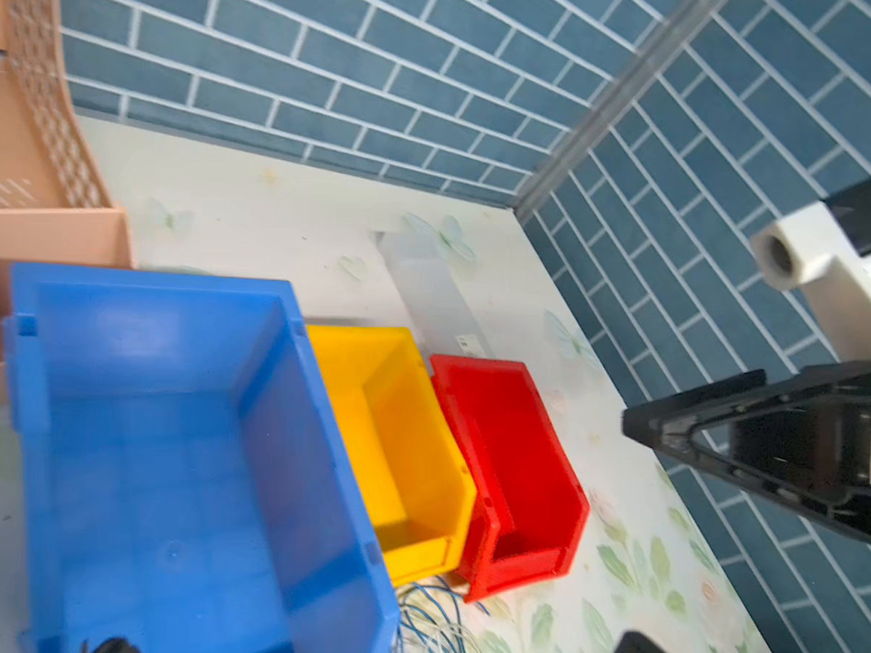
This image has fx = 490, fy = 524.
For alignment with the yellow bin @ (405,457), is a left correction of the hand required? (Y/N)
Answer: N
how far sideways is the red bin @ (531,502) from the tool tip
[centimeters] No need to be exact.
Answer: right 15 cm
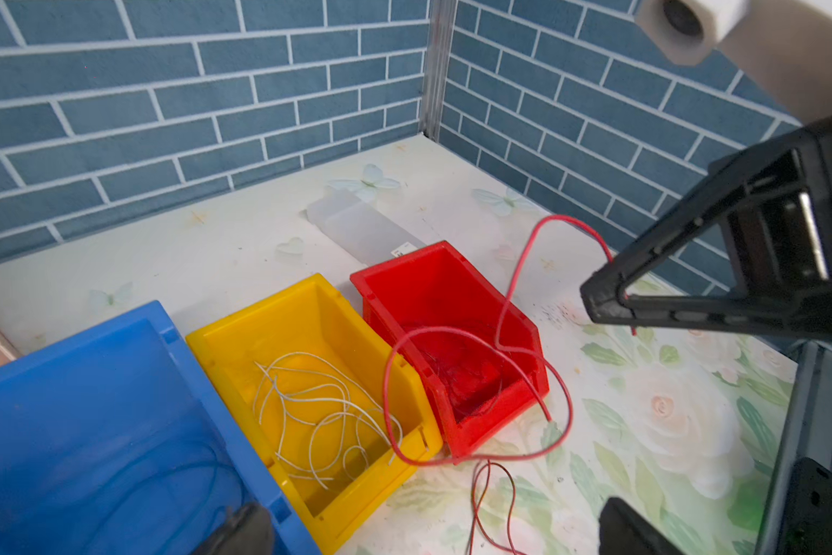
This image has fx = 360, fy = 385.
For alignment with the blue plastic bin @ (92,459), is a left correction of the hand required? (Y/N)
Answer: Y
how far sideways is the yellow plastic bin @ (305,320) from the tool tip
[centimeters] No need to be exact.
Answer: left 12 cm
